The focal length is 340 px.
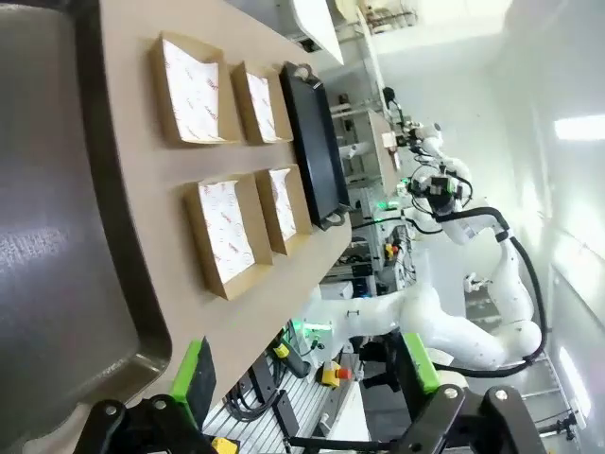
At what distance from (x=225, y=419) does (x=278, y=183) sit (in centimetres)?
47.5

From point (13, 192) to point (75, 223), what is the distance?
6.4 cm

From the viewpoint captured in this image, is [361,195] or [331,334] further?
[361,195]

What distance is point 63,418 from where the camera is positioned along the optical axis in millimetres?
197

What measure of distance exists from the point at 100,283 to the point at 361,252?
2.65 m

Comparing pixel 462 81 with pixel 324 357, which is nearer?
pixel 324 357

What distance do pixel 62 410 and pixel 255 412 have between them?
1.828ft

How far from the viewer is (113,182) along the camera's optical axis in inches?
10.65

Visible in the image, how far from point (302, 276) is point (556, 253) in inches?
153.89

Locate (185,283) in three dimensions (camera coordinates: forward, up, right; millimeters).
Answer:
(372, -58, -132)

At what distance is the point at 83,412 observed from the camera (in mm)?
214

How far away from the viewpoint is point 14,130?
193 mm

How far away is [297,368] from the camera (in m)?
0.86

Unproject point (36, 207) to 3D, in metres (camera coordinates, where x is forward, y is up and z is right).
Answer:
(0.212, 0.019, -0.210)

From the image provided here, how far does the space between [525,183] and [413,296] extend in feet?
13.08

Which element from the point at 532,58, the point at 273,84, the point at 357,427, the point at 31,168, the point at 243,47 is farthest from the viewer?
the point at 532,58

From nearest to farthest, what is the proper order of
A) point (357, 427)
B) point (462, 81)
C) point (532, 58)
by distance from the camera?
point (357, 427) < point (532, 58) < point (462, 81)

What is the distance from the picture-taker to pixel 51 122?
0.23m

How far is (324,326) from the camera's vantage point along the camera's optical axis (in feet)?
3.17

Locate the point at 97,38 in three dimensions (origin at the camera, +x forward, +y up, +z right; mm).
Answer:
(244, 182, -192)

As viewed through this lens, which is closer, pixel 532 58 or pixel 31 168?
pixel 31 168

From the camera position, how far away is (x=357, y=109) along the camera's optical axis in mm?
3923

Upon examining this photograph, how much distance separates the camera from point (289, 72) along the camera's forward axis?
0.73 meters
